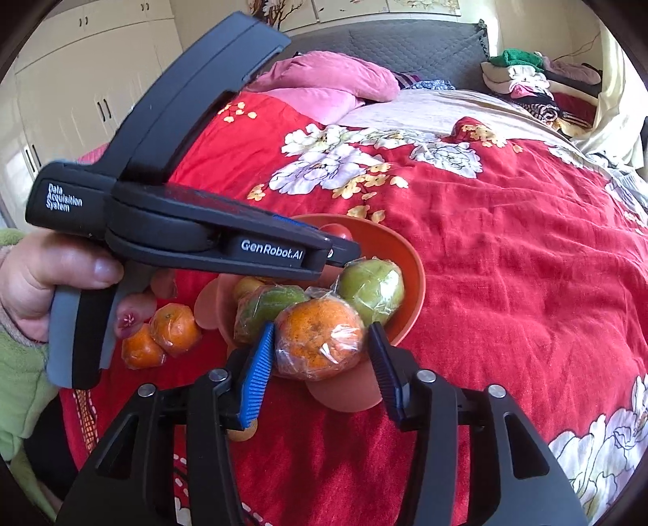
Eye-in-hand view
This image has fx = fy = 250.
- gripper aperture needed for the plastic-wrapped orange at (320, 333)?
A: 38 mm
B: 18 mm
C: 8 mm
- A: 38 mm
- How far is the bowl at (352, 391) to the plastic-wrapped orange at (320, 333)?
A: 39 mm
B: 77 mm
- A: 39 mm
